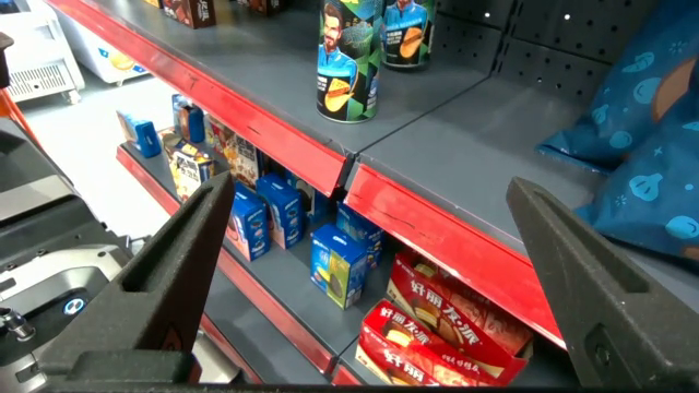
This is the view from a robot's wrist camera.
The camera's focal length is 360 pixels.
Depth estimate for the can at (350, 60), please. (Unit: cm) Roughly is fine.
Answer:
I'd say 33 cm.
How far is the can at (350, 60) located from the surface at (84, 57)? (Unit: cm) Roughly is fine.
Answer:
That's roughly 224 cm.
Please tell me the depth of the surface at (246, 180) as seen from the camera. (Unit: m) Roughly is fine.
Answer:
The depth is 0.84 m.
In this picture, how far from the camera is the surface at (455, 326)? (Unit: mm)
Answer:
571 mm from the camera.
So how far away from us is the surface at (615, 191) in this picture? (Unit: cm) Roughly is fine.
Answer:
25 cm.
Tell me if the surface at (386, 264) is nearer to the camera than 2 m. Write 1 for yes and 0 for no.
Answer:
1
